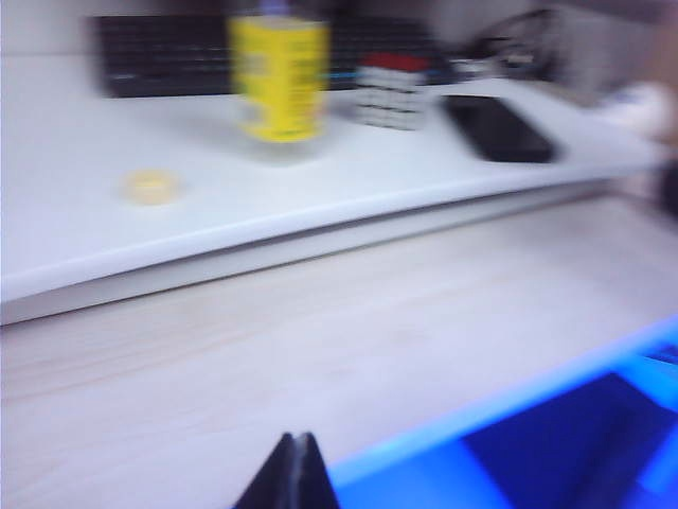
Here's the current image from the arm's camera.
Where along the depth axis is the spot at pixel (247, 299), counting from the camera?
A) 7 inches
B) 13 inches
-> B) 13 inches
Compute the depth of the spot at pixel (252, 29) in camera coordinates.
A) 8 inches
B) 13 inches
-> B) 13 inches
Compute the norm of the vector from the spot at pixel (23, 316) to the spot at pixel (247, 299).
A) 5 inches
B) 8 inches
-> A) 5 inches
